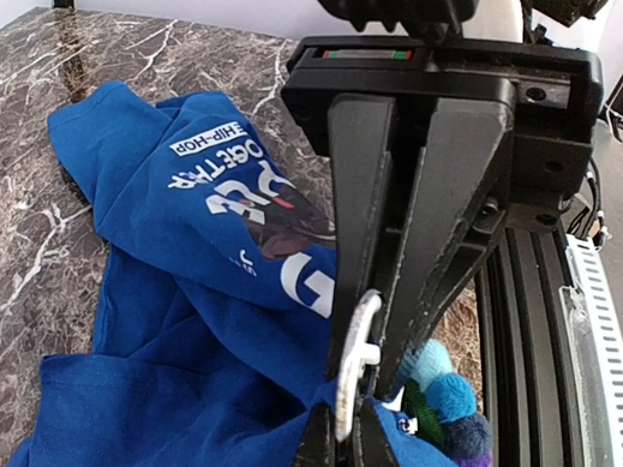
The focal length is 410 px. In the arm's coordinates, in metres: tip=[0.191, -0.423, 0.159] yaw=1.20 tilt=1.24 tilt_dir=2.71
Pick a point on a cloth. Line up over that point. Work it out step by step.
Cloth: at (191, 397)
Spot straight below the gripper: (335, 422)
Gap right in the picture ≈ -0.057 m
Gap up in the picture ≈ 0.044 m
Picture right, in the arm's axes = (cos(yaw), sin(yaw)) = (cos(1.20), sin(1.20)) = (0.362, 0.932)
Picture up, in the arm's axes = (-sin(yaw), cos(yaw)) = (-0.932, 0.362)
Move = gap right · picture right + gap up · picture up = -0.057 · (0.362, 0.932) + 0.044 · (-0.932, 0.362) = (-0.062, -0.037) m
New position = tip + move = (0.191, -0.423) + (-0.062, -0.037) = (0.129, -0.460) m
Distance to move = √((-0.062)² + (-0.037)²) = 0.072 m
Already lined up (within 0.02 m)? 0.072 ≥ 0.02, so no
